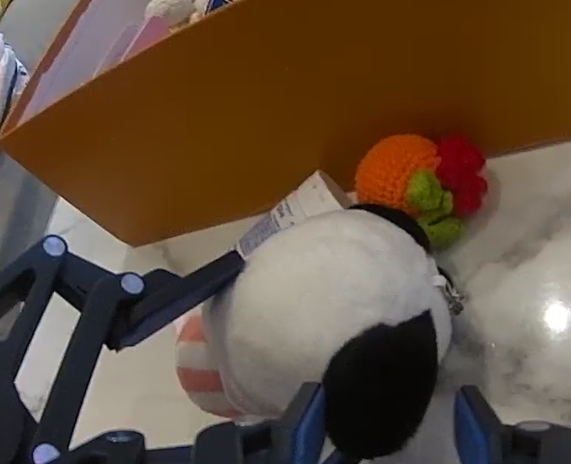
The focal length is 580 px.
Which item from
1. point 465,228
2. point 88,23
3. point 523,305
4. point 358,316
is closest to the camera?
point 358,316

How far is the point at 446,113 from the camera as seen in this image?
0.24 meters

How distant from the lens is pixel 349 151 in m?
0.27

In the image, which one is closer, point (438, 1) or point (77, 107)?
point (438, 1)

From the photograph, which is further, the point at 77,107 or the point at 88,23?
the point at 88,23

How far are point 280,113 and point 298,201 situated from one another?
0.04 metres

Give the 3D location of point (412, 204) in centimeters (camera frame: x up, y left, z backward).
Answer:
(1.1, -4.9, -22.5)

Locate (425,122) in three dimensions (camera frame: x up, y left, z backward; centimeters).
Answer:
(4.8, -6.0, -24.6)

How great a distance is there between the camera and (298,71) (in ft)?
0.77

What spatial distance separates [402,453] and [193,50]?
0.18m

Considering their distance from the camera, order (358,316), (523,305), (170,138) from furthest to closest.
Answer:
(170,138)
(523,305)
(358,316)

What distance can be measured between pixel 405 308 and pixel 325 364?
0.099ft

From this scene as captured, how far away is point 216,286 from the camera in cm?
20.2

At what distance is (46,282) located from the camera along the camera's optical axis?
175 mm

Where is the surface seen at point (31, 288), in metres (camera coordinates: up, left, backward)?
(-0.017, 0.081, -0.171)

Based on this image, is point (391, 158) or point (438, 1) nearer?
point (438, 1)

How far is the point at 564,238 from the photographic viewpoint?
219 mm

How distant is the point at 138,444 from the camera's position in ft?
0.28

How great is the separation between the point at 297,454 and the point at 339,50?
0.547 ft

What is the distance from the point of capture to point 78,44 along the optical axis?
0.37 meters

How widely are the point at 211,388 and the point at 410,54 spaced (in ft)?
0.49

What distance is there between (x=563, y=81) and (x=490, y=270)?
8.5 cm

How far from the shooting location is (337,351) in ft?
0.57
